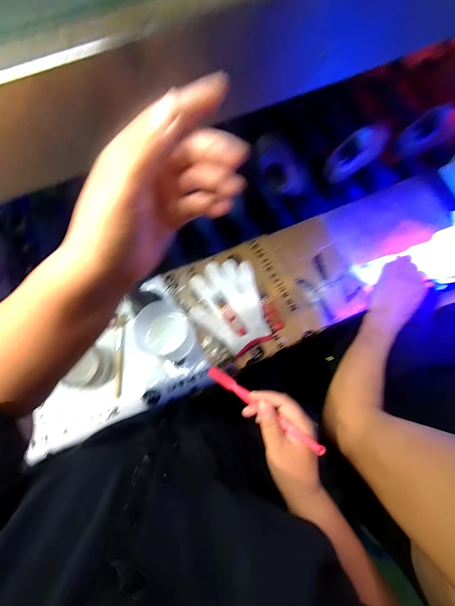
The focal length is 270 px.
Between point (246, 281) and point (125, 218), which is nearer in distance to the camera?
point (125, 218)

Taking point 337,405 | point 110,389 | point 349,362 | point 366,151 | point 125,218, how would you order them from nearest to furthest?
1. point 125,218
2. point 337,405
3. point 349,362
4. point 110,389
5. point 366,151

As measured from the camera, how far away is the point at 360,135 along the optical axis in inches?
25.13

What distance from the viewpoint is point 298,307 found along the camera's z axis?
0.565m

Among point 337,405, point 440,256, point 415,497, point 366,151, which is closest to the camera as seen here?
point 415,497

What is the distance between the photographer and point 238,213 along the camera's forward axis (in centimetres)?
70.3

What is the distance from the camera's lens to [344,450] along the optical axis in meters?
0.391

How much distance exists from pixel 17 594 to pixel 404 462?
35.4 centimetres

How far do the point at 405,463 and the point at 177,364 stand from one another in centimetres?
37.7

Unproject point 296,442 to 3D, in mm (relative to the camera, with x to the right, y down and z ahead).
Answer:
(81, 164, 322)

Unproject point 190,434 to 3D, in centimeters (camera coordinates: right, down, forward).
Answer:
(-4.9, 17.4, 36.3)

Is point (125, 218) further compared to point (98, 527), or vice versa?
point (98, 527)

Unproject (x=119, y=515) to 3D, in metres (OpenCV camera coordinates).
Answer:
(-0.077, 0.153, 0.197)

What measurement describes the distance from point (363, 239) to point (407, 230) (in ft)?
0.328

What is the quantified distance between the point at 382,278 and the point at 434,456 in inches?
14.28

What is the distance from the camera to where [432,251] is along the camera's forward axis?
588 millimetres

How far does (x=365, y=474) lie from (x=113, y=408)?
0.424 metres

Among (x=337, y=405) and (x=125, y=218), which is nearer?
(x=125, y=218)

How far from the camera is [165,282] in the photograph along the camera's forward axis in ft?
1.921

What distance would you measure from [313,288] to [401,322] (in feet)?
0.567

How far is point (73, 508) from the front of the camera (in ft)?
0.646

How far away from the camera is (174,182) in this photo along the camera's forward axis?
0.695ft

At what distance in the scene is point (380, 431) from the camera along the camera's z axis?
35.1 centimetres
